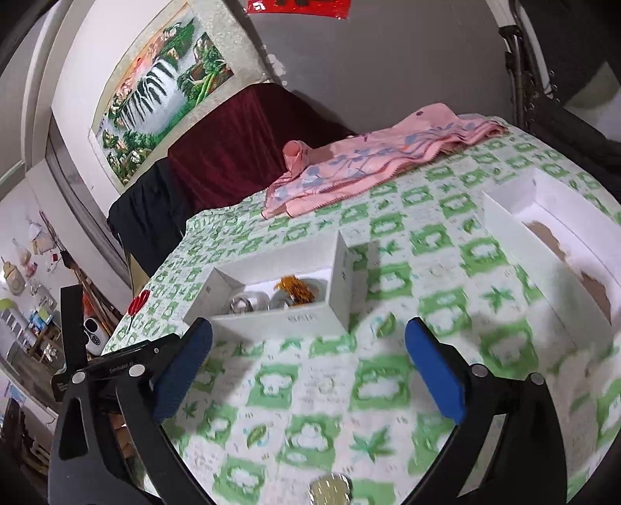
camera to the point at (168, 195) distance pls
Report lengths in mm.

873 mm.

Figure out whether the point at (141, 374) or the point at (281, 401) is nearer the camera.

The point at (141, 374).

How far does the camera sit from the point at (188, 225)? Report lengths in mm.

779 mm.

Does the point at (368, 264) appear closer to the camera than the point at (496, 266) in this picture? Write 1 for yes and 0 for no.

0

